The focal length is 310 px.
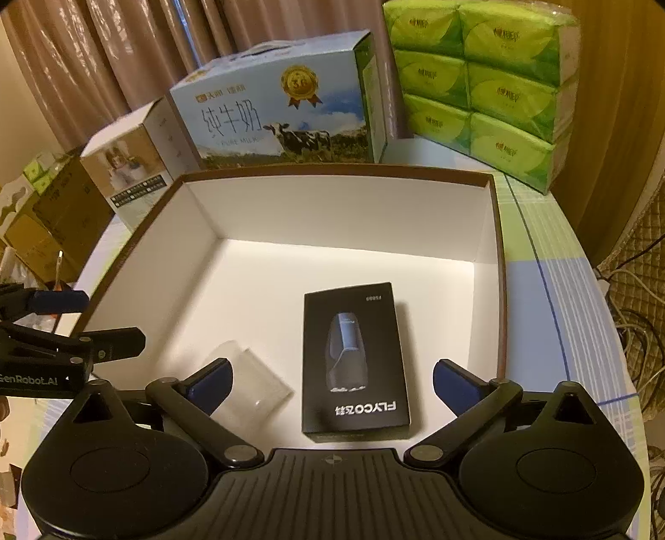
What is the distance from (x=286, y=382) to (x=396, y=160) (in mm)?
361

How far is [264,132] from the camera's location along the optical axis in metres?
0.40

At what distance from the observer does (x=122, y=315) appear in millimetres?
278

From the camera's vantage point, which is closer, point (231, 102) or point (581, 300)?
point (581, 300)

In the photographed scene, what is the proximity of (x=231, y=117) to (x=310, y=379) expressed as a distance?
0.35 m

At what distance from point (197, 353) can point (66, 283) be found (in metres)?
1.00

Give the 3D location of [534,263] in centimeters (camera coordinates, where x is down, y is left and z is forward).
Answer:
(-1.0, -22.8, 30.6)

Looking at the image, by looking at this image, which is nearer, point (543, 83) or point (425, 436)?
point (425, 436)

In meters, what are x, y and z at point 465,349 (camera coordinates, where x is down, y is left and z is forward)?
(0.071, -0.121, 0.266)

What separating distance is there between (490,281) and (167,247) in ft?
1.10

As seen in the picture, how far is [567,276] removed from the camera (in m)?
0.29

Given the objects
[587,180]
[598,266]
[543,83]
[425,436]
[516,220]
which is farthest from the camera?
[598,266]

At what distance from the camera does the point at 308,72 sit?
1.037 ft

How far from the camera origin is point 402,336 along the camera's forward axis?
29.0 centimetres

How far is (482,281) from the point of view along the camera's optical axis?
0.26m

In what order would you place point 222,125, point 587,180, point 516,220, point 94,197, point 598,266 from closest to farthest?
1. point 516,220
2. point 222,125
3. point 587,180
4. point 598,266
5. point 94,197

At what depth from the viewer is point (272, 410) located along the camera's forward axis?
0.871 ft

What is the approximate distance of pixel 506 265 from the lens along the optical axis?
1.025ft

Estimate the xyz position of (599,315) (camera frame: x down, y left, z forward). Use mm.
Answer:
(44, -286, 248)

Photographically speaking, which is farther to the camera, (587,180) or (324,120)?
(587,180)

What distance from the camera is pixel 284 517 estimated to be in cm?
3.8

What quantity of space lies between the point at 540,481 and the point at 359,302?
229mm

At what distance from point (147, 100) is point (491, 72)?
4.695 feet
